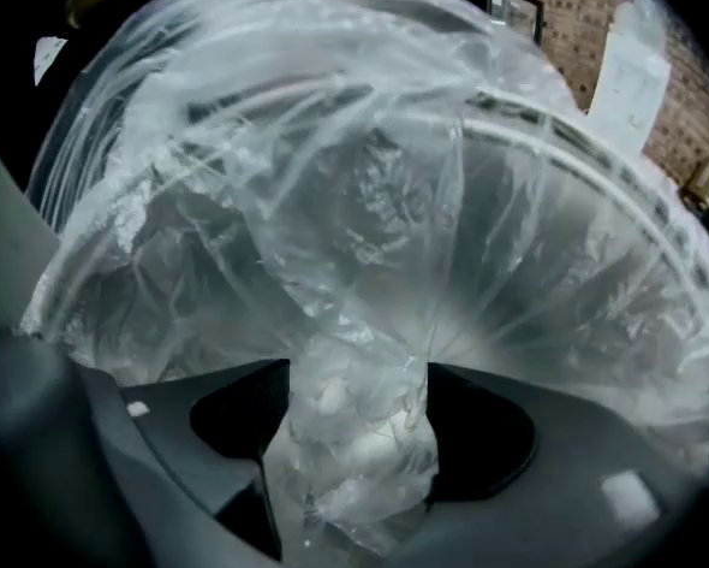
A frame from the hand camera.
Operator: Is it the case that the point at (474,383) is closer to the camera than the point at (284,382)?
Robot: Yes.
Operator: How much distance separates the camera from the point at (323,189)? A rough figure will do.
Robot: 21 cm.
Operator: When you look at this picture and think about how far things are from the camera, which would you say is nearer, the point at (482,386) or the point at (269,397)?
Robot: The point at (482,386).
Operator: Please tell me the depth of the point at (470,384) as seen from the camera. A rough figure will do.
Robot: 5 cm.
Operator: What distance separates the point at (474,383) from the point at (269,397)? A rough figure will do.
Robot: 8 cm.
